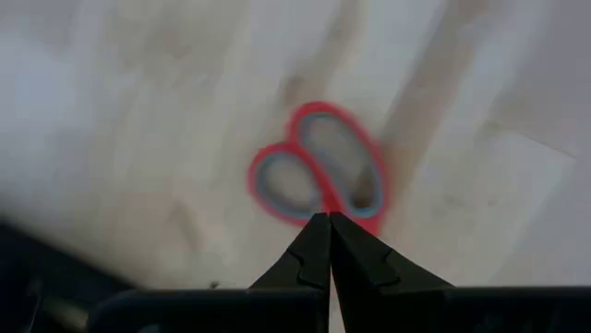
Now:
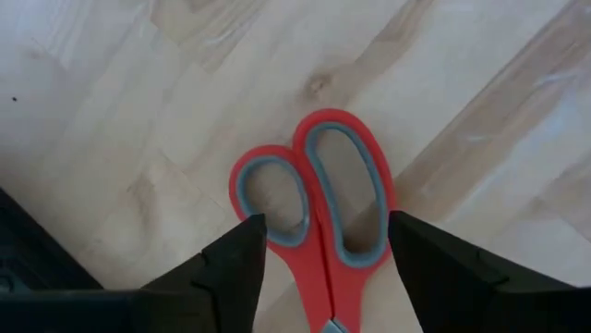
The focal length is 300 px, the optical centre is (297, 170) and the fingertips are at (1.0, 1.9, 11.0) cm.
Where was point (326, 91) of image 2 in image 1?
[302, 88]
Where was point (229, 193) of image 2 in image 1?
[251, 193]
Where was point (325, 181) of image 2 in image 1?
[322, 160]
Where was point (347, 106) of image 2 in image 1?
[323, 97]
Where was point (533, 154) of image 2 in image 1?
[470, 91]
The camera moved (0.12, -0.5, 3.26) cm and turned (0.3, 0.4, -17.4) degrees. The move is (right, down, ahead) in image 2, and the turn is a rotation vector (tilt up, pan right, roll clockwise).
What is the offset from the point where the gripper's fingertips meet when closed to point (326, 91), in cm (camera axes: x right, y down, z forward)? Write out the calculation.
Match in image 1: (302, 88)
Lens distortion: small
Without the rotation = (302, 88) rotated by (-0.3, -0.4, 17.4) degrees = (324, 95)
Shift in y = 95 - 91 = 4 px, too small to triangulate
Depth ~ 12.7 cm
Right of the camera = (x - centre x) * depth / focal length = (326 - 297) * 12.7 / 300 = 1.2 cm
Down from the camera = (y - centre y) * depth / focal length = (91 - 170) * 12.7 / 300 = -3.3 cm
Offset = (right, down, depth) - fingertips = (1.2, -3.3, 12.7) - (1.0, 1.9, 11.0) = (0.2, -5.2, 1.7) cm
Between the fingers? no
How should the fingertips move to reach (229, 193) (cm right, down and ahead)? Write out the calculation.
Match in image 1: (251, 193)
Lens distortion: small
Without the rotation = (251, 193) rotated by (-0.3, -0.4, 17.4) degrees = (244, 179)
Shift in x = 244 - 229 = 15 px
Pixels from centre = 244 - 297 = -53 px
Depth = (focal length * move right - pixels from centre * move ahead) / shift = (300 * 0.12 - (-53) * 3.26) / 15 = (36 - (-172.78)) / 15 = 208.78 / 15 = 13.9 cm
Right of the camera = (x - centre x) * depth / focal length = (229 - 297) * 13.9 / 300 = -3.2 cm
Down from the camera = (y - centre y) * depth / focal length = (193 - 170) * 13.9 / 300 = 1.1 cm
Offset = (right, down, depth) - fingertips = (-3.2, 1.1, 13.9) - (1.0, 1.9, 11.0) = (-4.2, -0.8, 2.9) cm
Between the fingers? no
